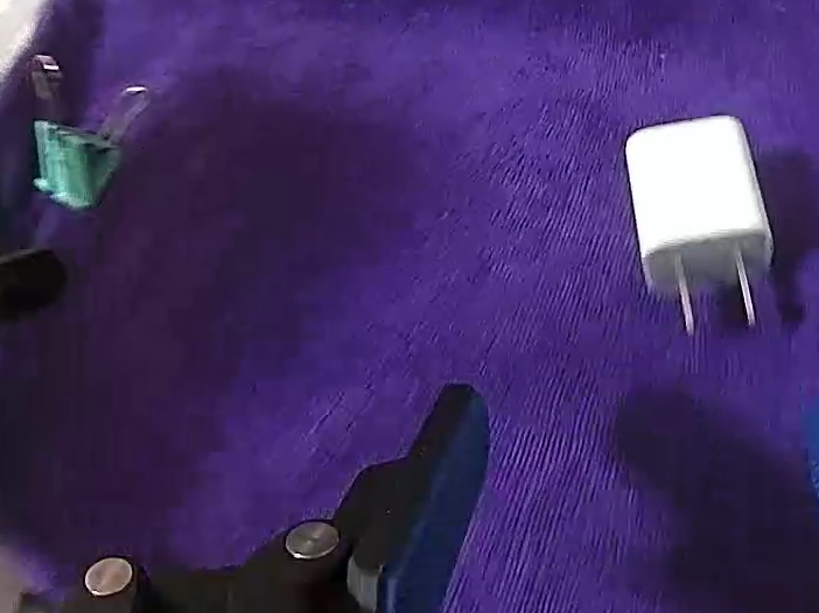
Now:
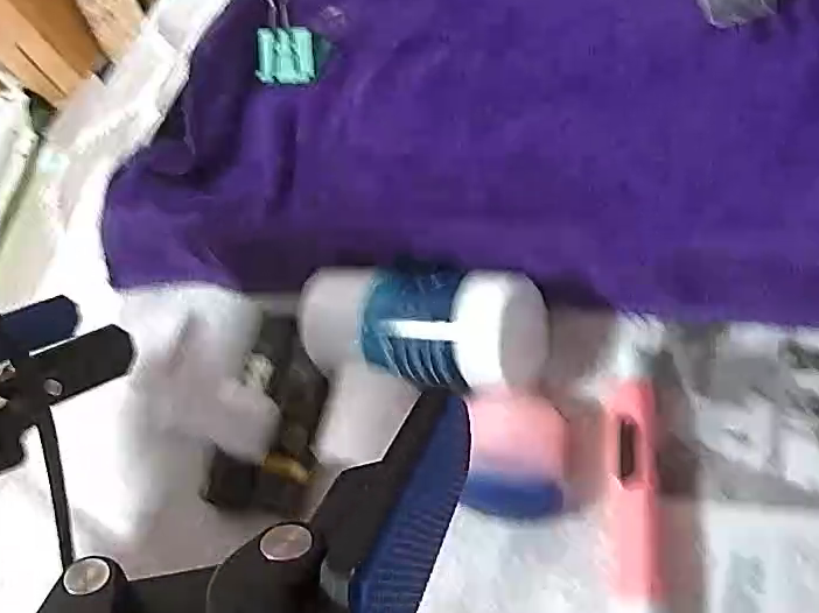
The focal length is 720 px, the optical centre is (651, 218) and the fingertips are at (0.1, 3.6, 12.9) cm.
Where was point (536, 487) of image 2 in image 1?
out of view
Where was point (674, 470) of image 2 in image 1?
out of view
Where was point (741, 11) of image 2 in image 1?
[703, 278]
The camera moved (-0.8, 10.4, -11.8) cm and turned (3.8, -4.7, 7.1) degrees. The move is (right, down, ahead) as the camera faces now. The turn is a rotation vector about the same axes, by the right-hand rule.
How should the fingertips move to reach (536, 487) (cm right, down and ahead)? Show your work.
Same point in image 1: out of view, so can't triangulate
Estimated depth ≈ 18.9 cm
Right of the camera ≈ -3.2 cm
Down from the camera ≈ 7.5 cm
Offset = (right, down, depth) − fingertips = (-3.2, 7.5, 18.9) − (0.1, 3.6, 12.9) = (-3.3, 3.9, 6.0) cm
Between the fingers? no
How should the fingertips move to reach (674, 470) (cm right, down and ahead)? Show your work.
Same point in image 1: out of view, so can't triangulate
Estimated depth ≈ 19.8 cm
Right of the camera ≈ 0.7 cm
Down from the camera ≈ 7.2 cm
Offset = (right, down, depth) − fingertips = (0.7, 7.2, 19.8) − (0.1, 3.6, 12.9) = (0.6, 3.6, 6.9) cm
Between the fingers? no
